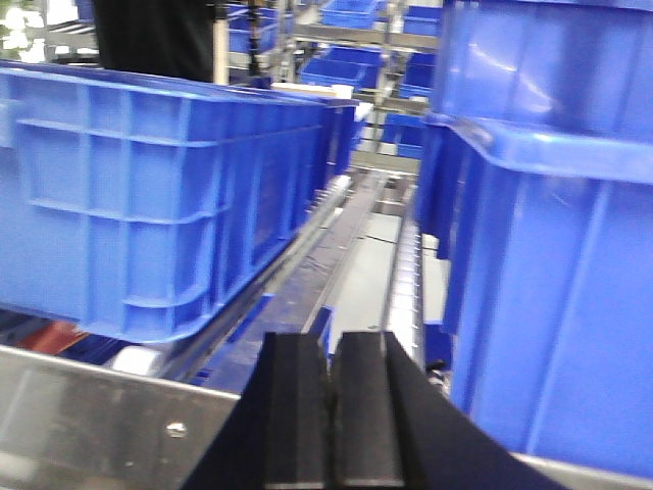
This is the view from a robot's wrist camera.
At what distance from the camera does the spot at (529, 231) appear? Reply in plain English.
Approximately 23.1 cm.
For this image, determine the depth of the spot at (610, 61). Reply in plain English.
About 61.9 cm.
The spot at (288, 419) — depth? Reply in plain English.
About 8.2 cm.
What distance separates the spot at (537, 93) from the camera? Reply in plain English.
That's 64.9 cm.
